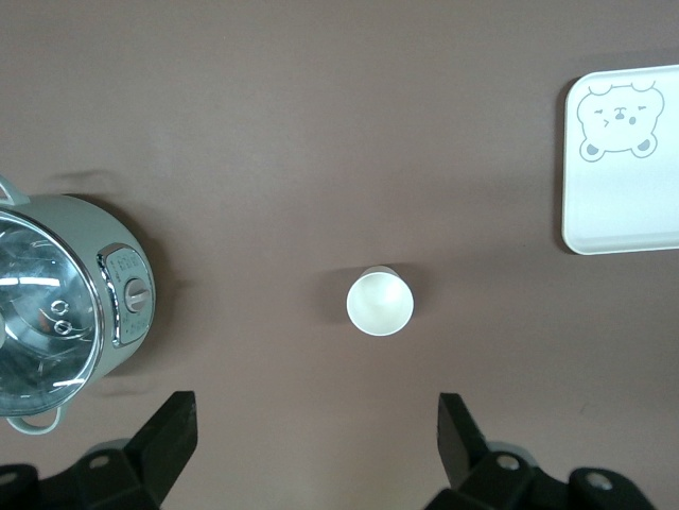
- From the camera's viewpoint, is the spot at pixel [366, 298] closer in than the spot at pixel [241, 432]? Answer yes or no.
- Yes.
- Straight-line distance, the spot at pixel [532, 69] to the spot at pixel [83, 146]?
- The distance of the spot at pixel [532, 69] from the spot at pixel [83, 146] is about 57.9 centimetres.
- depth of the spot at pixel [532, 69]
- The depth of the spot at pixel [532, 69] is 49.7 centimetres.
- Camera distance of the spot at pixel [83, 146]?
- In this image, the depth of the spot at pixel [83, 146] is roughly 53.6 centimetres.
- please estimate depth for the spot at pixel [211, 203]
- In this image, the depth of the spot at pixel [211, 203] is roughly 54.5 centimetres.
- If I'm looking through this camera, how far away is the spot at pixel [87, 179]?
- The spot at pixel [87, 179] lies at roughly 54.4 centimetres from the camera.
- I want to know how far the spot at pixel [129, 384] is from the camera.
- The z-distance from the camera to the spot at pixel [129, 384] is 60.2 centimetres.
- how far is it the spot at pixel [87, 179] to the spot at pixel [241, 432]
- The distance separating the spot at pixel [87, 179] and the spot at pixel [241, 432] is roughly 41.7 centimetres.
